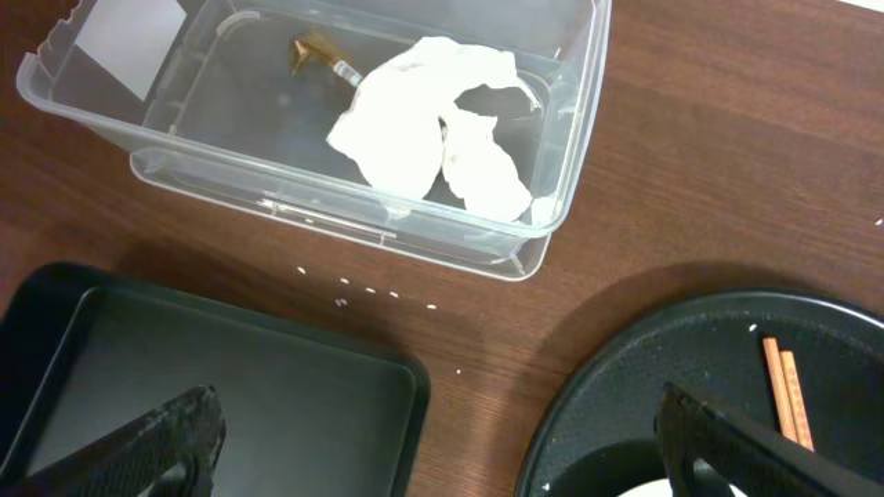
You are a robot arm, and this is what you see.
the shallow black tray @ (115, 343) separation from fingertips (cm) ... 32.0
